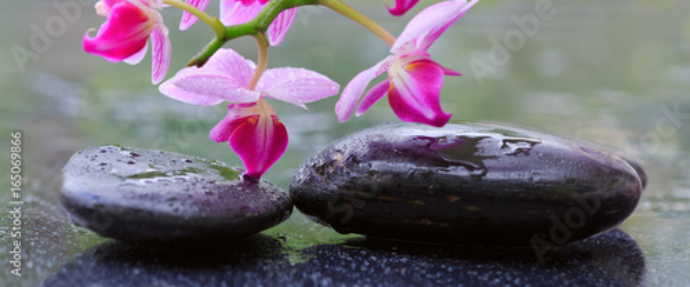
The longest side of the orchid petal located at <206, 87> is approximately 2.2 cm.
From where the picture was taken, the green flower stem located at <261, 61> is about 24.3 cm away.
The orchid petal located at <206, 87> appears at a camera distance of 24.0 cm.
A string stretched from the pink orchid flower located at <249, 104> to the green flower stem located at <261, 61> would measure 1.1 cm.
